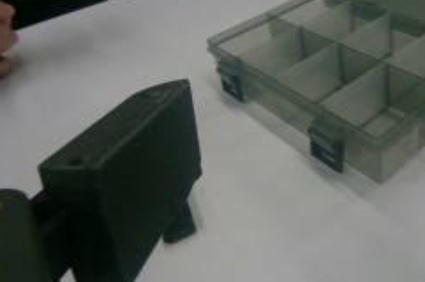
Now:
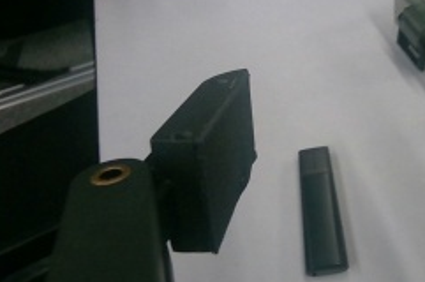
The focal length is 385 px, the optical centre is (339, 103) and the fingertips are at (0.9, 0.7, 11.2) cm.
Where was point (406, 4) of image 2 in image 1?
[219, 59]
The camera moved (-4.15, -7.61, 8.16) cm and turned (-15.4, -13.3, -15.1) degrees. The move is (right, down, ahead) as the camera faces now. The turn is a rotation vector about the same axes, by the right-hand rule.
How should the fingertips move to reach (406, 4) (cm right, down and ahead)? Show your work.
Match in image 1: (219, 59)
Lens distortion: small
Without the rotation = (219, 59) rotated by (15.4, 13.3, 15.1) degrees = (336, -67)
Parallax in y = -67 - 4 = -71 px
Pixels from centre = -67 - 103 = -170 px
Depth = (focal length * move down - pixels from centre * move ahead) / parallax = (385 * (-7.61) - (-170) * 8.16) / (-71) = (-2929.85 - (-1387.2)) / (-71) = -1542.65 / (-71) = 21.7 cm
Right of the camera = (x - centre x) * depth / focal length = (406 - 339) * 21.7 / 385 = 3.8 cm
Down from the camera = (y - centre y) * depth / focal length = (4 - 103) * 21.7 / 385 = -5.6 cm
Offset = (right, down, depth) - fingertips = (3.8, -5.6, 21.7) - (0.9, 0.7, 11.2) = (2.9, -6.3, 10.5) cm
Would the fingertips close on that exact spot? no
